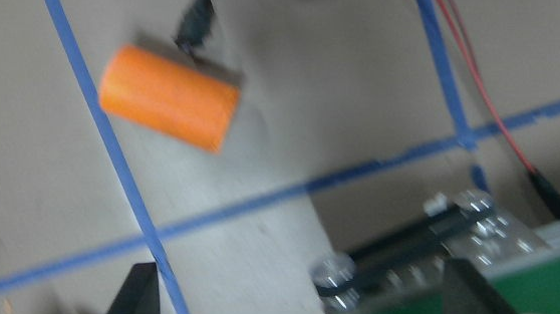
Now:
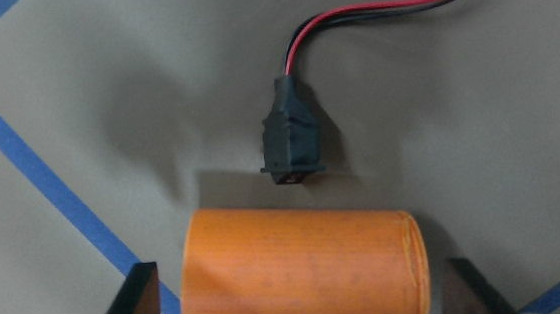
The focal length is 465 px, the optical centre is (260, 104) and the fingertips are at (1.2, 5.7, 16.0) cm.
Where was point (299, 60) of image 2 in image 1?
out of view
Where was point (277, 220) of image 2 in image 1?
[169, 65]
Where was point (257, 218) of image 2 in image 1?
[159, 59]
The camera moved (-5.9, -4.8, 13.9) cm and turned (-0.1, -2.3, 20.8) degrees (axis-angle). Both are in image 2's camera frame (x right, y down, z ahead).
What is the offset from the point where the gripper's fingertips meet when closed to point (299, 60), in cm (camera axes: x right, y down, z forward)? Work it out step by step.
In image 1: out of view, so can't triangulate
Depth ≈ 17.8 cm
Right of the camera = (x - centre x) * depth / focal length = (299 - 260) * 17.8 / 465 = 1.5 cm
Down from the camera = (y - centre y) * depth / focal length = (60 - 104) * 17.8 / 465 = -1.7 cm
From the fingertips = (right, down, depth) - fingertips = (1.5, -1.7, 17.8) - (1.2, 5.7, 16.0) = (0.3, -7.4, 1.8) cm
If I closed now, would that point be between the fingertips? no
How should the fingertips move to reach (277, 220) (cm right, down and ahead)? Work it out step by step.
In image 1: (169, 65)
Lens distortion: small
Without the rotation = (169, 65) rotated by (0.1, 2.3, -20.8) degrees = (180, 96)
Shift in y = 96 - 220 = -124 px
Pixels from centre = 96 - 104 = -8 px
Depth = (focal length * move down - pixels from centre * move ahead) / shift = (465 * (-4.8) - (-8) * 13.9) / (-124) = (-2232 - (-111.2)) / (-124) = -2120.8 / (-124) = 17.1 cm
Right of the camera = (x - centre x) * depth / focal length = (277 - 260) * 17.1 / 465 = 0.6 cm
Down from the camera = (y - centre y) * depth / focal length = (220 - 104) * 17.1 / 465 = 4.3 cm
From the fingertips = (right, down, depth) - fingertips = (0.6, 4.3, 17.1) - (1.2, 5.7, 16.0) = (-0.6, -1.4, 1.1) cm
If I closed now, would that point be between the fingertips? maybe
